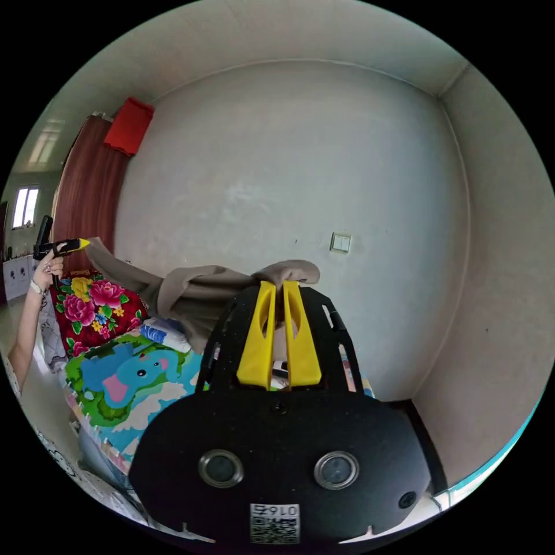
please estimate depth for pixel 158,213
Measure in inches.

36.9 in

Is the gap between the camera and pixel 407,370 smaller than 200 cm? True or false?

true

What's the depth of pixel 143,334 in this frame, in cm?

72.1 cm

